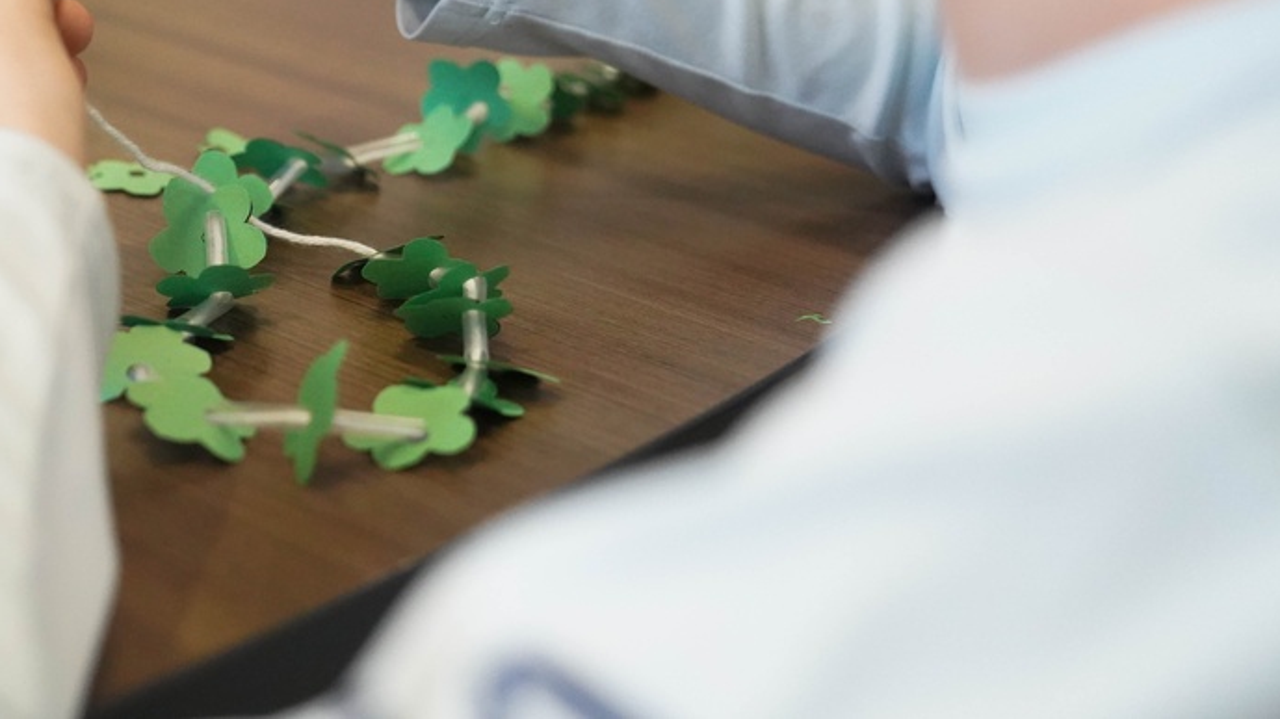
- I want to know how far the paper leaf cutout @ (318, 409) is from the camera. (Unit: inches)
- 32.2 in
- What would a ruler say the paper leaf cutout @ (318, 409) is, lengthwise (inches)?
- 1.8 in
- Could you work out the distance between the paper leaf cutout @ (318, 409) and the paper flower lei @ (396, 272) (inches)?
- 4.0 in
